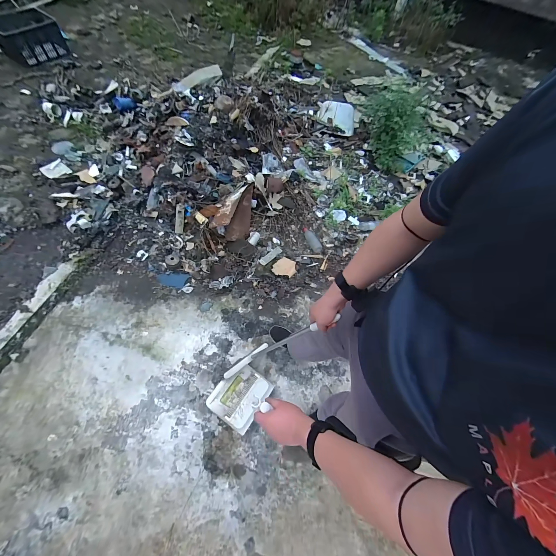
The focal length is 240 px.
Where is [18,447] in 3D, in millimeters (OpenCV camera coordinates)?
(-1222, 800, 1144)

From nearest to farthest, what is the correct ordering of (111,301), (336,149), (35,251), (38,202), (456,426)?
(456,426)
(111,301)
(35,251)
(38,202)
(336,149)

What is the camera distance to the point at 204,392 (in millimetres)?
1315

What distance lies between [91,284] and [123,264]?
21.5 cm

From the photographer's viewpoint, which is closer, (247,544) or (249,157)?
(247,544)

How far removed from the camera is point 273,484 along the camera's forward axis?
1.18m

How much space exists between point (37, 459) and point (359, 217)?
243.6cm

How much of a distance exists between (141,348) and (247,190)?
130.6 cm

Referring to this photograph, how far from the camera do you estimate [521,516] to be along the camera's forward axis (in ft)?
0.55

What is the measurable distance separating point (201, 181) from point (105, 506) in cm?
191.4

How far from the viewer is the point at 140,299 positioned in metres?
1.53

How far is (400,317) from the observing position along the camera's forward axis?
1.160ft

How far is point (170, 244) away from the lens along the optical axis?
1.71m

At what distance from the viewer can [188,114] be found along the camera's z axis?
84.01 inches

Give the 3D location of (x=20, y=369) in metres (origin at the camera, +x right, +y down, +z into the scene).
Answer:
(-1.376, 0.488, 1.294)

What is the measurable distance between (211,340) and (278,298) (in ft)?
1.61

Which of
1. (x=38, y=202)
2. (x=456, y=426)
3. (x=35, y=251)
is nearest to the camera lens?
(x=456, y=426)

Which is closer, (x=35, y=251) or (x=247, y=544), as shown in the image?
(x=247, y=544)

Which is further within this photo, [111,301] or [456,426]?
[111,301]

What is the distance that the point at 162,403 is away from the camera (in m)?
1.28

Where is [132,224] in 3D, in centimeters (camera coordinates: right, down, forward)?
(-106.3, -38.9, 176.6)

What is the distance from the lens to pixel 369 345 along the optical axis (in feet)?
1.66

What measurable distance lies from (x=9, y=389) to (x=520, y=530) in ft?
6.34
